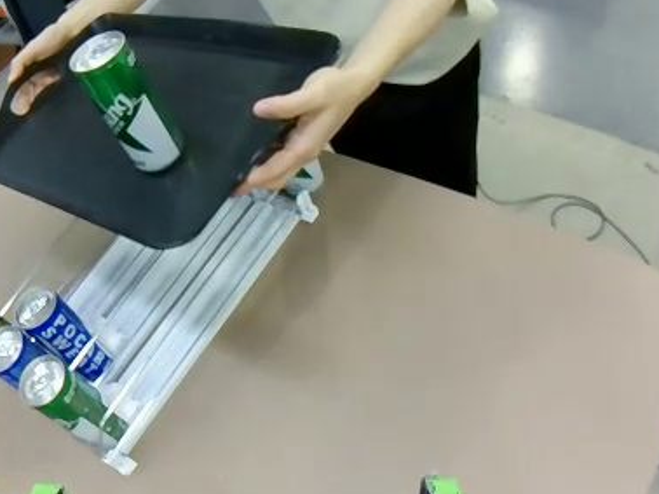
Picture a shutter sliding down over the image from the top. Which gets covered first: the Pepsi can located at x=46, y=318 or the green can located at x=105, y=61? The green can.
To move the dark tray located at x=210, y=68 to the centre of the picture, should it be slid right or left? Right.
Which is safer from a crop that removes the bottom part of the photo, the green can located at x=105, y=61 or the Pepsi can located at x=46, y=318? The green can.
